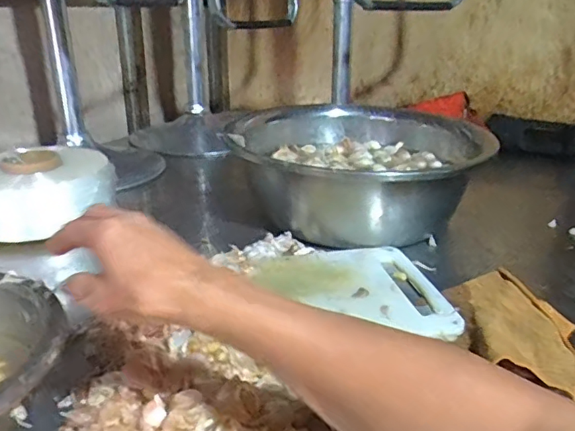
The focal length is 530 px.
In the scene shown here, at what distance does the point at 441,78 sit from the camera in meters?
1.462

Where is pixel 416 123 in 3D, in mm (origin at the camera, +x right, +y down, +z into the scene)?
(268, -192, 1084)

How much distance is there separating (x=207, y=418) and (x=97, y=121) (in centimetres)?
126.8

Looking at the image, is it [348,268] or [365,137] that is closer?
[348,268]

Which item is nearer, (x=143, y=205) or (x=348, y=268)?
(x=348, y=268)

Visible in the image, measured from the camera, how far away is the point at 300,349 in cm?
34.4

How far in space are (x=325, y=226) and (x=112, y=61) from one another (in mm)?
1008

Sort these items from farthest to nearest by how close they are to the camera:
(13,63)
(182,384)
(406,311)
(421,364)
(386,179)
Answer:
(13,63) → (386,179) → (406,311) → (182,384) → (421,364)

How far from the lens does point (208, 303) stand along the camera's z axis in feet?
1.190

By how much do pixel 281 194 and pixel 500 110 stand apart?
84.6 centimetres

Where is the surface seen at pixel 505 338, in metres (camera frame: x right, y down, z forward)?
(0.256, 0.145, 0.606)

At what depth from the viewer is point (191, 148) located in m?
1.499

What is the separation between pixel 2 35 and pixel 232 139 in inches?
29.66

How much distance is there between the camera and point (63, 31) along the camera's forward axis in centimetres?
111.5

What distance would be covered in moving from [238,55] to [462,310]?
54.98 inches

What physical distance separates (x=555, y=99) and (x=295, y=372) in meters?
1.285

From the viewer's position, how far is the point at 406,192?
773 mm

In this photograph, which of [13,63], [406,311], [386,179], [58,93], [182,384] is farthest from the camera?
[13,63]

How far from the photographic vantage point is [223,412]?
1.546 ft

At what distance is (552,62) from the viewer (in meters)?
1.339

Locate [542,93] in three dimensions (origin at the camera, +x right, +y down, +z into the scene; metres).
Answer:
(0.673, -0.322, 1.359)

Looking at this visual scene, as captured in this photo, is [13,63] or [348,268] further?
[13,63]

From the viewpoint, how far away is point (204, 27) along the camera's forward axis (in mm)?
1809
